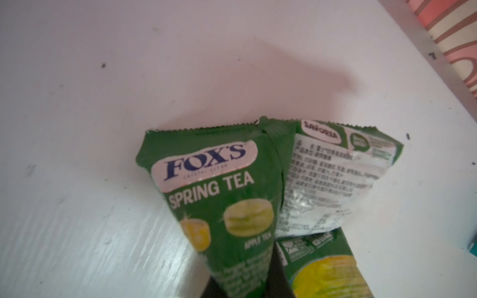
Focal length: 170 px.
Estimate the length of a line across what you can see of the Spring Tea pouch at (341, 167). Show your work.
True size ≈ 5.7 cm
Endpoints: (334, 229), (347, 125)
Apparent size = √((347 − 334)² + (229 − 125)²) = 105 px
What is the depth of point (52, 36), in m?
0.072
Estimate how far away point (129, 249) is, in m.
0.097
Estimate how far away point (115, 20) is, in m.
0.077
